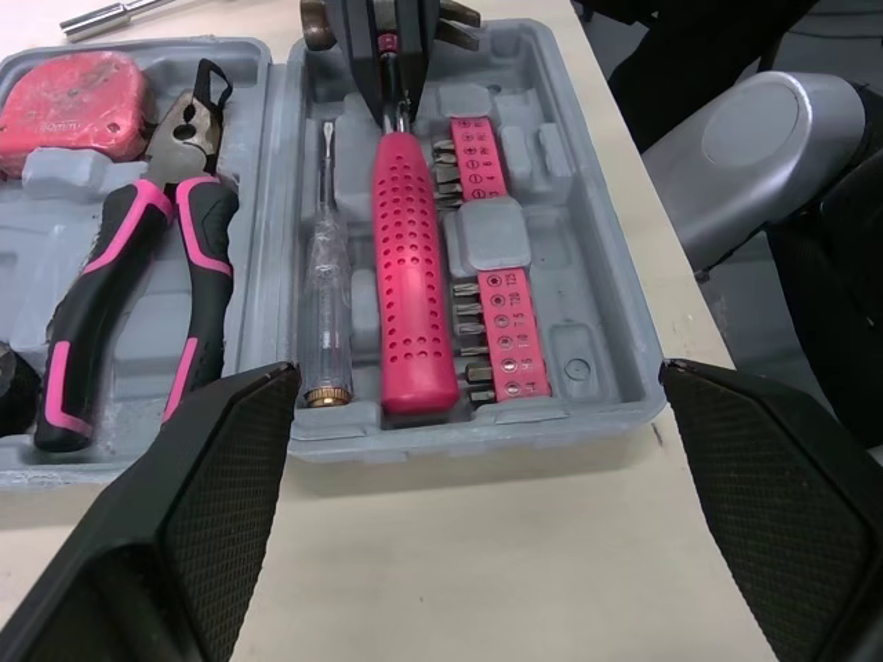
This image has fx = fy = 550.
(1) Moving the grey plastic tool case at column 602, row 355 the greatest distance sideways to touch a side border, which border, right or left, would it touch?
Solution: Left.
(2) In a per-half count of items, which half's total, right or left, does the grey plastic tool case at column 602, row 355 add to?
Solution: Right.
